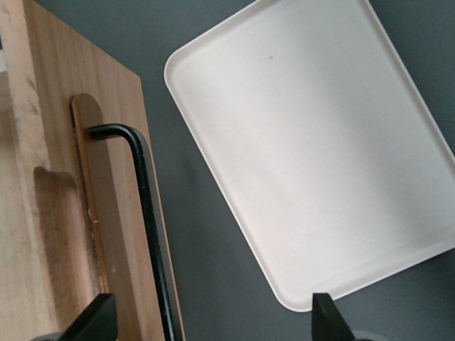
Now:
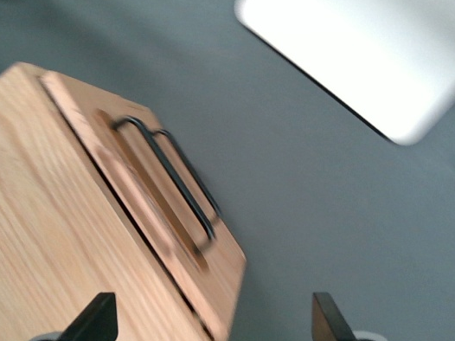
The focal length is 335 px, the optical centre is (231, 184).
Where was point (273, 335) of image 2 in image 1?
out of view
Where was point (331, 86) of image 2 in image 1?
[245, 206]
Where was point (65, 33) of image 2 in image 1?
out of view
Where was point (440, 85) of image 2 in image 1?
[375, 265]
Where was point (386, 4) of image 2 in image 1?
[350, 138]
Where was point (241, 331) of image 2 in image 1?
out of view
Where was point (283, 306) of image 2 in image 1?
out of view
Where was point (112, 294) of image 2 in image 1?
on the gripper
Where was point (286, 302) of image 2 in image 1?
out of view
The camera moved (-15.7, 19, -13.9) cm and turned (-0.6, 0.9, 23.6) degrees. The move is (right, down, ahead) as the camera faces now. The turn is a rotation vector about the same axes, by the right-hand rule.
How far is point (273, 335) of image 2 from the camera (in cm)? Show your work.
In image 1: out of view, so can't triangulate
Estimated depth: about 65.2 cm
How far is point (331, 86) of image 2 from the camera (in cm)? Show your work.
In image 1: (245, 206)
Lens distortion: small
Corrected for the turn = (245, 206) rotated by (0.6, -0.9, -23.6) degrees = (247, 196)
Disparity in y = 196 - 86 = 110 px
Pixels from centre = 196 - 184 = 12 px
Depth = (focal length * move down - pixels from centre * move ahead) / disparity = (335 * 19 - 12 * (-13.9)) / 110 = (6365 - (-166.8)) / 110 = 6531.8 / 110 = 59.4 cm
